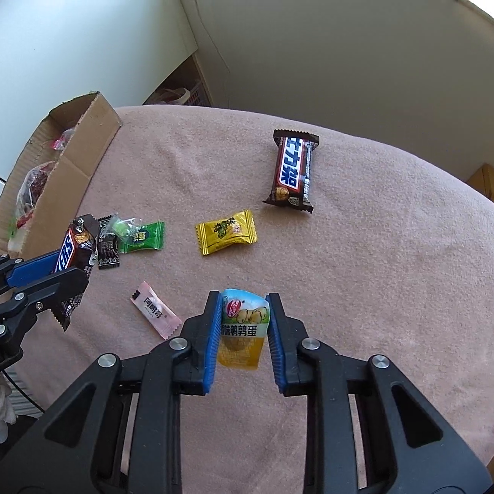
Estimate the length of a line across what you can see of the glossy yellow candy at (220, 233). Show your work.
True span: about 4.9 cm
Endpoints: (197, 239), (254, 225)
Span in pixels = sqrt((254 - 197)^2 + (239 - 225)^2) = 59 px
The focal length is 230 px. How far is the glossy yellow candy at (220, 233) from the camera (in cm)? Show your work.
Distance from the camera = focal length * true span / span in pixels = 230 * 4.9 / 59 = 19.1 cm
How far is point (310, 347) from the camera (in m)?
0.08
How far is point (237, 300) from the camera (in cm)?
10.6
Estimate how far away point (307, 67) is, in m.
0.47
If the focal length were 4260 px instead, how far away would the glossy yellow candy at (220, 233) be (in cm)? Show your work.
Distance from the camera = focal length * true span / span in pixels = 4260 * 4.9 / 59 = 353.8 cm
